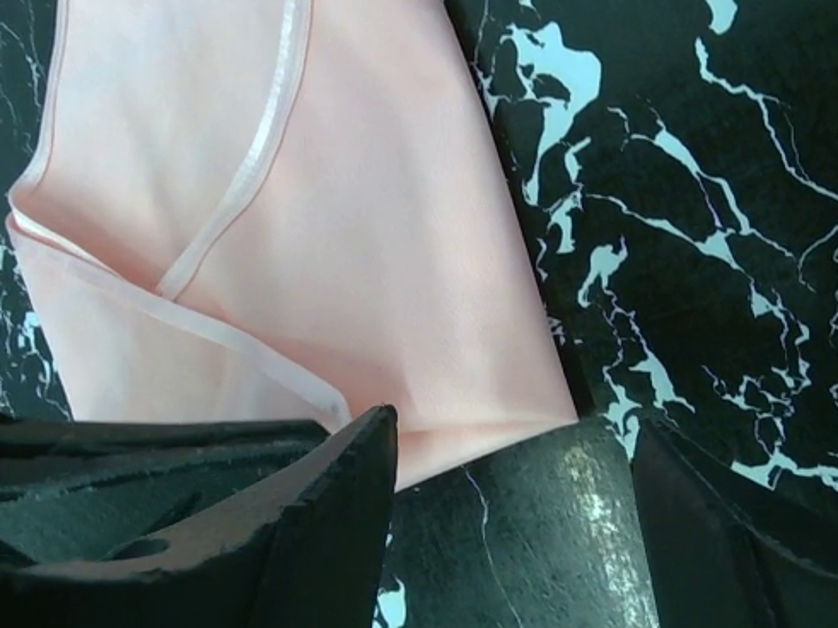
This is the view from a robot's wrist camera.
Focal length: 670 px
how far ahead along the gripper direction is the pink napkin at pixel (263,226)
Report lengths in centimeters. approximately 12.6 cm
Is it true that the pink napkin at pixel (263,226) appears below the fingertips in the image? no
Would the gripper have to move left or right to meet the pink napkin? left
